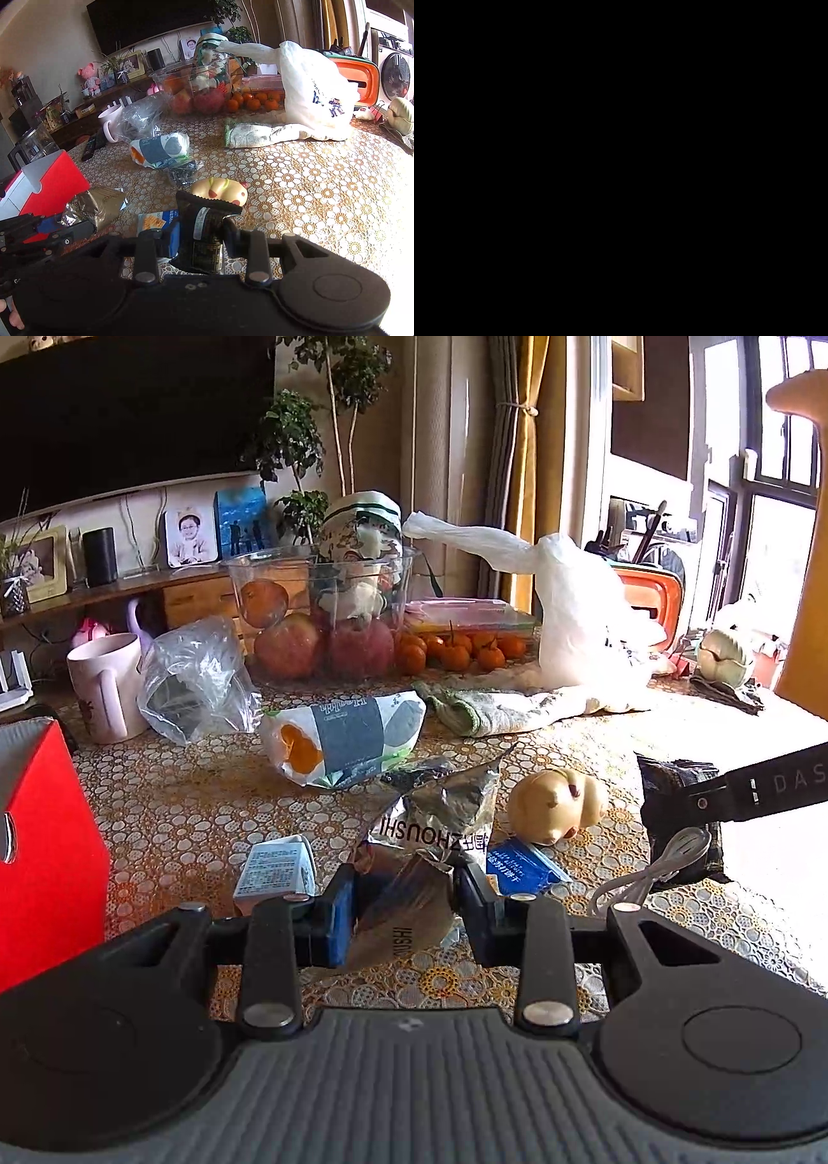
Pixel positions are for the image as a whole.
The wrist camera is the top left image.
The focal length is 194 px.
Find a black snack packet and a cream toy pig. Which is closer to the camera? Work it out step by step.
Black snack packet: at (204, 227), depth ≈ 12.8 cm
Cream toy pig: at (220, 190), depth ≈ 23.6 cm
Depths: 12.8 < 23.6
Closer: black snack packet
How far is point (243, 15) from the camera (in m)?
1.17
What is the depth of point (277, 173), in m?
0.29
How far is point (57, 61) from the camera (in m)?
1.46
